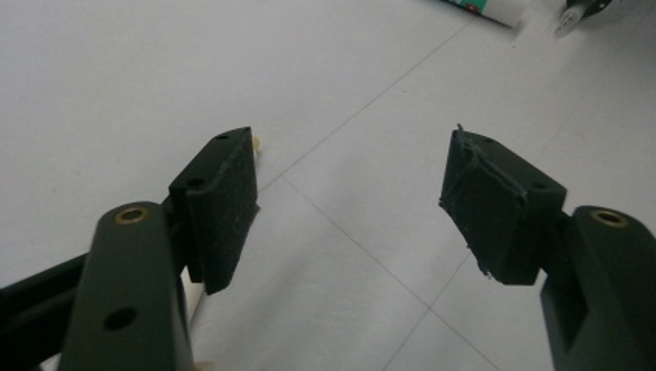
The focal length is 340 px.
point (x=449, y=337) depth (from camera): 5.4 in.
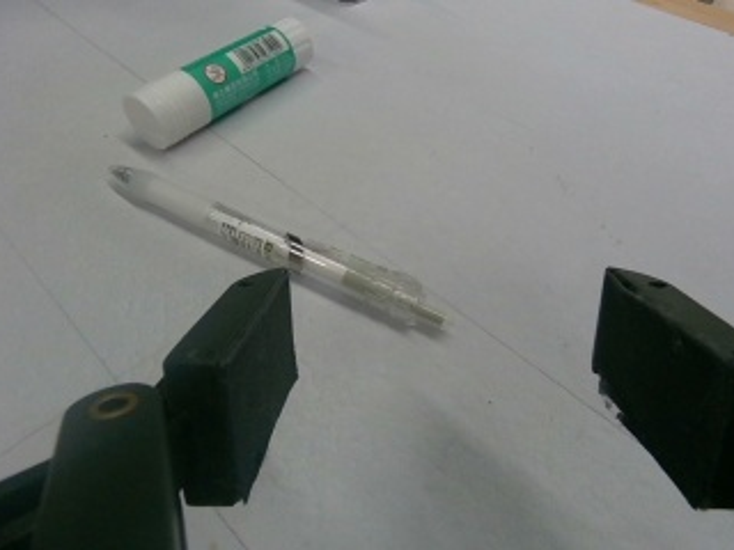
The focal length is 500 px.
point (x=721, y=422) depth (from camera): 2.6 in.
